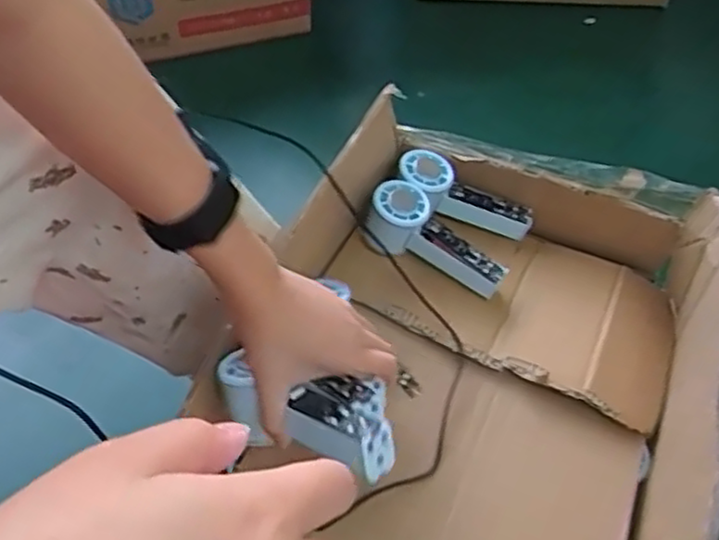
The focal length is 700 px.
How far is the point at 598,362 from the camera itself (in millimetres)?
642

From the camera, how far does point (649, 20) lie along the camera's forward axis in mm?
1340

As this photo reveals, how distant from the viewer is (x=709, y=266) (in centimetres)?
62.6

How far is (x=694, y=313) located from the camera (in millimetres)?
640

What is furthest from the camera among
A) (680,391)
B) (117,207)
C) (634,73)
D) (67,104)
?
(634,73)

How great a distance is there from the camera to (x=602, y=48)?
133.2 centimetres

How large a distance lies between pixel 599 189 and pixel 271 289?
1.278ft

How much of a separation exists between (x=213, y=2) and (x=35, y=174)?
821mm

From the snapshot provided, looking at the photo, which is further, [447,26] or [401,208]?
[447,26]

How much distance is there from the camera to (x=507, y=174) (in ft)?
2.381

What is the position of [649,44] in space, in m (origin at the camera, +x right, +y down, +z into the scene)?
(0.550, -0.429, 1.324)

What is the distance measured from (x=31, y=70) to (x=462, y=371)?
1.525 feet

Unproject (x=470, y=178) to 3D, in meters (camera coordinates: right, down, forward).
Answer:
(0.119, -0.098, 0.750)

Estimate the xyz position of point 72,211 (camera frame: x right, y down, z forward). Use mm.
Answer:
(-183, -37, 443)

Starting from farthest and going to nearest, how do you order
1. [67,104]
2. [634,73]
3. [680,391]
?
[634,73] → [680,391] → [67,104]

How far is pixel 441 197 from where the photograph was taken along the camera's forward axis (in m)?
0.730

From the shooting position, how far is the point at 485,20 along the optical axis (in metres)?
1.360

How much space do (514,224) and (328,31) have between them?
78.6 centimetres

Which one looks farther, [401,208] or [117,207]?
[401,208]

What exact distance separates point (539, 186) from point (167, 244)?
43.4cm

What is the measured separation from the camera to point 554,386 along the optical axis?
25.11 inches

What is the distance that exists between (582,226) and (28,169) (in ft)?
1.802

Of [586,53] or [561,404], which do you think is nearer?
[561,404]
